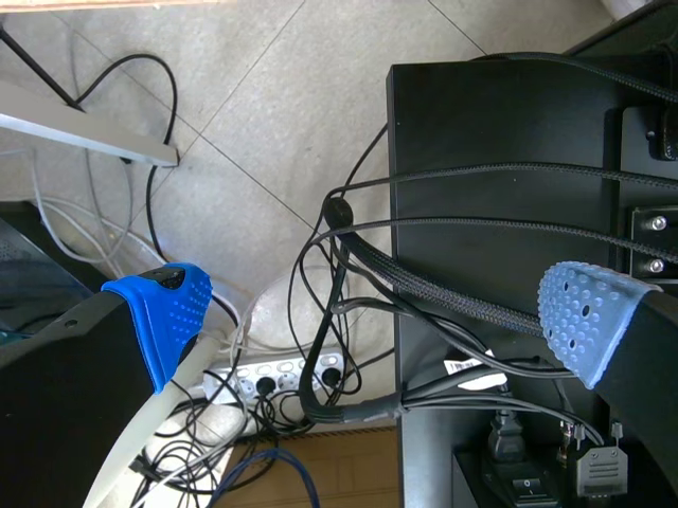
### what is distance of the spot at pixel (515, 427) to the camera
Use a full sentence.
From the viewpoint of this photo, the spot at pixel (515, 427) is 30.5 cm away.

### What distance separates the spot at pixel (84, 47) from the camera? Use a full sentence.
The spot at pixel (84, 47) is at a depth of 74.9 cm.

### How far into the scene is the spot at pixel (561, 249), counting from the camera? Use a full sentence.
From where the picture was taken, the spot at pixel (561, 249) is about 31.0 cm away.

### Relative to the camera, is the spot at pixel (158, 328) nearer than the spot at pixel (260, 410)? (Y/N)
Y

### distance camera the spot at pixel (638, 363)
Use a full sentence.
Along the camera's viewing axis, the spot at pixel (638, 363) is 7.7 cm out.

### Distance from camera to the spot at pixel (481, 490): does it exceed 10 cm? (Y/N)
Y

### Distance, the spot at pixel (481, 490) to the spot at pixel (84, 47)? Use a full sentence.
The spot at pixel (481, 490) and the spot at pixel (84, 47) are 91.5 cm apart.

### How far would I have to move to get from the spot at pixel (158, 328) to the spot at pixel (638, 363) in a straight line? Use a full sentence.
As the crow flies, the spot at pixel (158, 328) to the spot at pixel (638, 363) is 9.6 cm.

